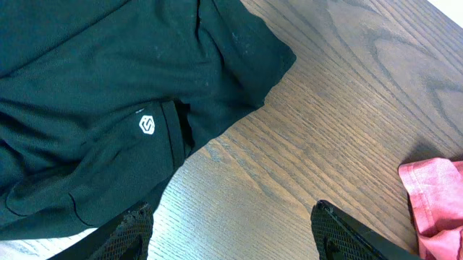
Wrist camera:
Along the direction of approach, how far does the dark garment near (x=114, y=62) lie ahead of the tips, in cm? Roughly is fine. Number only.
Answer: 20
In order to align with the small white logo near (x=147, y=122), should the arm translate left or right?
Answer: left
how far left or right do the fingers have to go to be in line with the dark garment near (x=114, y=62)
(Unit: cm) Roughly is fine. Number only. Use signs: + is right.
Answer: -13
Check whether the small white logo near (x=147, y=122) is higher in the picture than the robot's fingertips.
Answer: yes
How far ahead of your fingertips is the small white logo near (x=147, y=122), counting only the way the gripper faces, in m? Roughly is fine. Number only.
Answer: 0.14
